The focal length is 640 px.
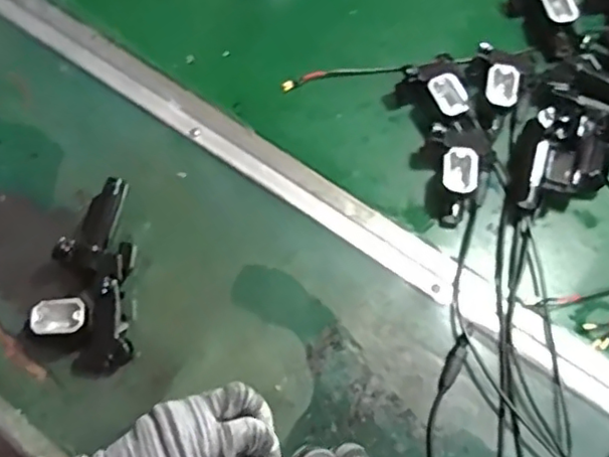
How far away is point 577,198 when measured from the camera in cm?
56.3

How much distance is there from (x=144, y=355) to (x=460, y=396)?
0.834 feet

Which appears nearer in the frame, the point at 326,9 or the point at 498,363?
the point at 498,363

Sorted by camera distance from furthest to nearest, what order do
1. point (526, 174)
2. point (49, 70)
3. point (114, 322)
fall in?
point (49, 70) → point (526, 174) → point (114, 322)

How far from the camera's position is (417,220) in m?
0.554

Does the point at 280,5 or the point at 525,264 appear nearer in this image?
the point at 525,264

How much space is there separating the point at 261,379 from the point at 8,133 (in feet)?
1.096

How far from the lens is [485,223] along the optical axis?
1.810 ft

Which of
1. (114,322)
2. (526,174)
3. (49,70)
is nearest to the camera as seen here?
(114,322)

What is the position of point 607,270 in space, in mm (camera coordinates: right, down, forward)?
(255, 35, 534)

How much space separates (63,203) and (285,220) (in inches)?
7.86

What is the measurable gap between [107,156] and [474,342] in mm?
359

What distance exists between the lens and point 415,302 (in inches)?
20.47

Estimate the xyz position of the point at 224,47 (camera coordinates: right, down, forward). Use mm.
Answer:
(-79, -179, 634)

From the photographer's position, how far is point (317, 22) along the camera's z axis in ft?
2.120

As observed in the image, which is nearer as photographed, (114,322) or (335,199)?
(114,322)

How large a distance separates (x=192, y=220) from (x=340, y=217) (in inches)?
5.08

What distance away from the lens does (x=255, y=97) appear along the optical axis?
615 mm

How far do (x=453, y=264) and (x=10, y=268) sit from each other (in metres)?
0.375

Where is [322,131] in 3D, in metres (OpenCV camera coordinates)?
(0.017, -0.092, 0.603)

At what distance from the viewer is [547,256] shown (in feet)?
1.771

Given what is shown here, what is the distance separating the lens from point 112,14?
0.669m

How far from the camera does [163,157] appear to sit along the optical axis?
0.576m
